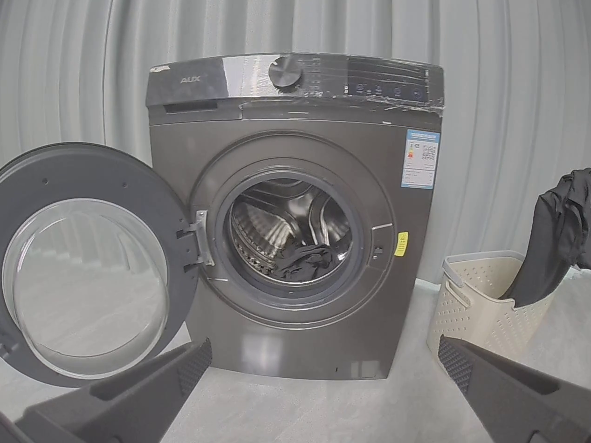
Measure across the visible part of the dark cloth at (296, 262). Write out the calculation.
True size ≈ 16.1 cm
Edge pixels: (274, 262), (331, 262)
Size in pixels = 331 - 274 = 57 px
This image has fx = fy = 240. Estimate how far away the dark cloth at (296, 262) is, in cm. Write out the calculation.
Depth = focal length × true size / size in pixels = 240 × 16.1 / 57 = 67.8 cm
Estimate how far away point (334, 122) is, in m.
0.416
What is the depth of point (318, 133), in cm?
42.6
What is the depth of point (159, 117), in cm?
41.6
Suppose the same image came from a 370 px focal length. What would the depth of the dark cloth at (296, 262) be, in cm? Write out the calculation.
Depth = focal length × true size / size in pixels = 370 × 16.1 / 57 = 104.5 cm
